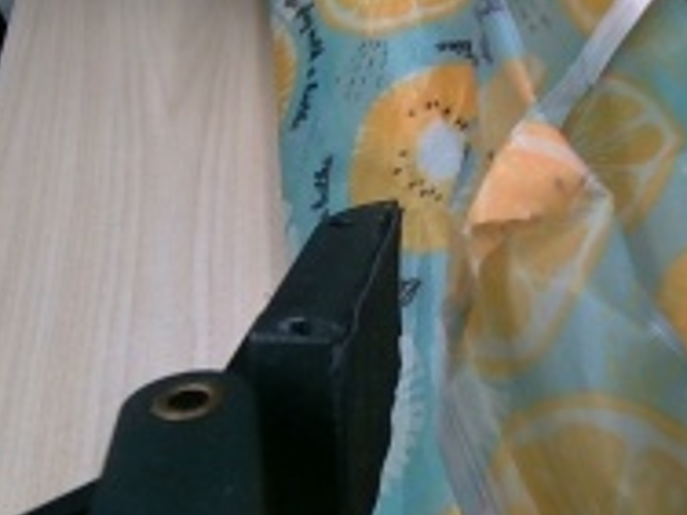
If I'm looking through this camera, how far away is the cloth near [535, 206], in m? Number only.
0.151
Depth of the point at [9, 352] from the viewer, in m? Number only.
0.246
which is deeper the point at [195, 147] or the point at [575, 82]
point at [195, 147]
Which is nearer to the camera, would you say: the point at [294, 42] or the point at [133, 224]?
point at [294, 42]
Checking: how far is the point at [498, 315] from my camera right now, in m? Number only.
0.150
